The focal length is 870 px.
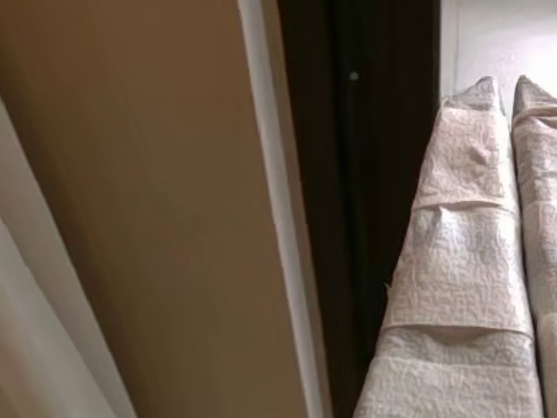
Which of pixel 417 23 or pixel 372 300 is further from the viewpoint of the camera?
pixel 372 300

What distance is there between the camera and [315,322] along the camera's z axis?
88.7 centimetres

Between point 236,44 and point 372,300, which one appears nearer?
point 236,44

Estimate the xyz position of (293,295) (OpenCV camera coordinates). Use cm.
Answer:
(1.7, 7.6, 77.6)

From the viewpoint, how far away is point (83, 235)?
0.734m

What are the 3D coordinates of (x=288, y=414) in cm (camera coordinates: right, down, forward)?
(1.5, 20.3, 88.2)

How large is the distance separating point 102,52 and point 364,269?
0.400 meters

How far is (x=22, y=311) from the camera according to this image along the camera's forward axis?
1.983ft

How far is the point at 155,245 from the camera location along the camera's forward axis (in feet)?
2.388

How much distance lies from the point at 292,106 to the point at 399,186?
0.533 feet

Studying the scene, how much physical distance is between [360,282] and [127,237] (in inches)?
10.66

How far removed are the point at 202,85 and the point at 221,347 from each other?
296mm

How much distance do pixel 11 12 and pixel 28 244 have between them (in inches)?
5.92

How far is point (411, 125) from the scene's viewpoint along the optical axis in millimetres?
769

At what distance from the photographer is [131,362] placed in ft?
2.793

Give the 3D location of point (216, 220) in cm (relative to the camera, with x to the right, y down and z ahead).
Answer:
(-4.3, 1.0, 69.5)

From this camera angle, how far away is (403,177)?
812 mm

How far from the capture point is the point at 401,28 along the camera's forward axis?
70.0 cm

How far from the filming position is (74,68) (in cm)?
61.4

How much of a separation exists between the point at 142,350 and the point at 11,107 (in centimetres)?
27.9
